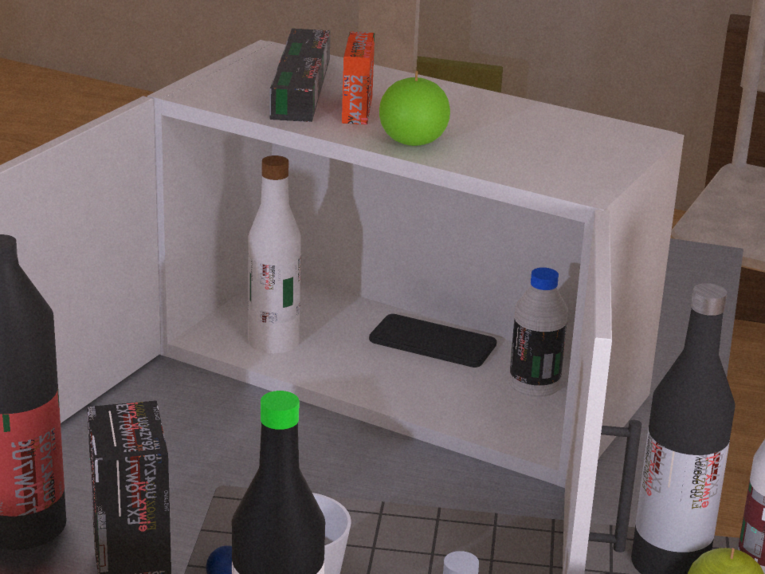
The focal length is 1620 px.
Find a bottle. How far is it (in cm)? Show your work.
Position in the image: (539, 336)
Edge pixels: (533, 395), (545, 268)
Size in the image = sqrt((545 - 533)^2 + (395 - 268)^2) = 128 px
Real size: about 14.8 cm
Depth = focal length * real size / size in the image = 1620 * 14.8 / 128 = 187.3 cm
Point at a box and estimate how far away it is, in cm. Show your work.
Position in the image: (300, 76)
Edge pixels: (277, 68), (323, 81)
Size in the image = sqrt((323 - 277)^2 + (81 - 68)^2) = 48 px
Real size: about 5.3 cm
Depth = focal length * real size / size in the image = 1620 * 5.3 / 48 = 178.9 cm
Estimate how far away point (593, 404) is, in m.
1.36
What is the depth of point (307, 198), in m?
2.01
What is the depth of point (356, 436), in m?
1.78
